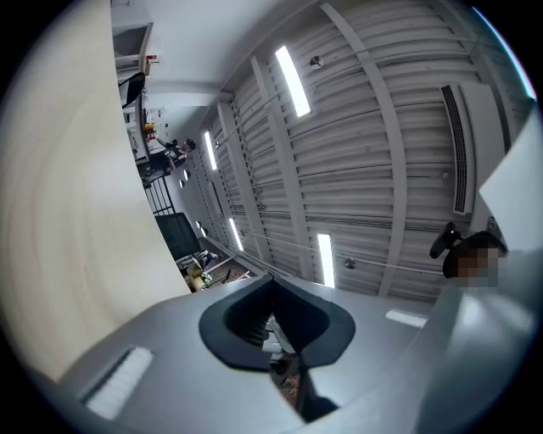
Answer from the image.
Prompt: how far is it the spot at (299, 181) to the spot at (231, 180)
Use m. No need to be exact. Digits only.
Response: 2.76

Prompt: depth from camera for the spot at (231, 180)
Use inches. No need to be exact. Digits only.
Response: 171

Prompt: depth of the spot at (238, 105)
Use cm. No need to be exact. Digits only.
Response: 286

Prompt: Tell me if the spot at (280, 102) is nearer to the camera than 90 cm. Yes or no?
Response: no

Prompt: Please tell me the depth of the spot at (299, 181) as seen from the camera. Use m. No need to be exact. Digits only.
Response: 2.52

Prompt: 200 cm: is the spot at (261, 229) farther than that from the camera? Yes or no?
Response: yes

